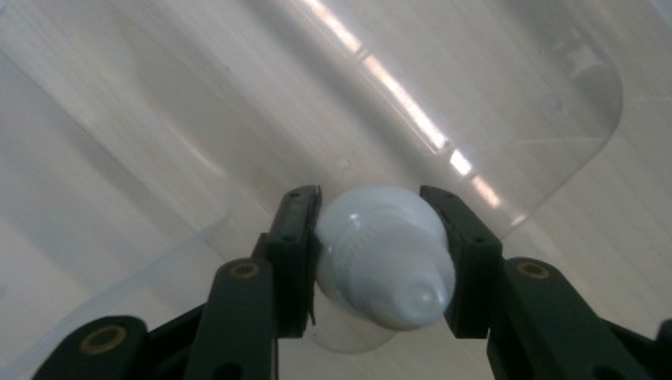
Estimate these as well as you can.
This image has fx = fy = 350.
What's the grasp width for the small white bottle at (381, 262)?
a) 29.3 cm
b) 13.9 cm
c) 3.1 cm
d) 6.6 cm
c)

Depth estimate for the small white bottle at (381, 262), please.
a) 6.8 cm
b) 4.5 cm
a)

